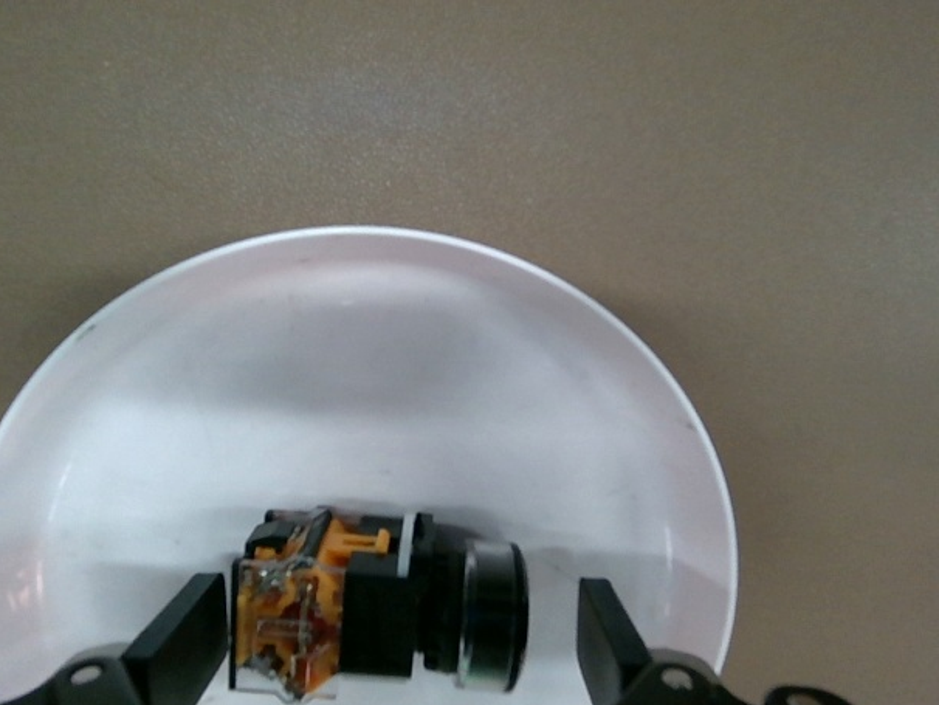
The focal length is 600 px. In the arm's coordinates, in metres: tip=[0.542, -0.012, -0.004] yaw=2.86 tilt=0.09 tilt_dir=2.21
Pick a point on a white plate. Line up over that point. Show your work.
White plate: at (366, 367)
Where the gripper would land: (407, 592)
Gap right in the picture ≈ -0.009 m
Gap up in the picture ≈ 0.063 m
Picture right, in the arm's axes = (cos(yaw), sin(yaw)) = (cos(2.86), sin(2.86)) = (-0.961, 0.278)
Picture up, in the arm's axes = (-sin(yaw), cos(yaw)) = (-0.278, -0.961)
Move = gap right × picture right + gap up × picture up = -0.009 × (-0.961, 0.278) + 0.063 × (-0.278, -0.961) = (-0.009, -0.063) m
Goal = tip + move = (0.542, -0.012) + (-0.009, -0.063) = (0.533, -0.075) m
Distance to move = √((-0.009)² + (-0.063)²) = 0.064 m
Lined up before moving (within 0.02 m)? 0.064 ≥ 0.02, so no
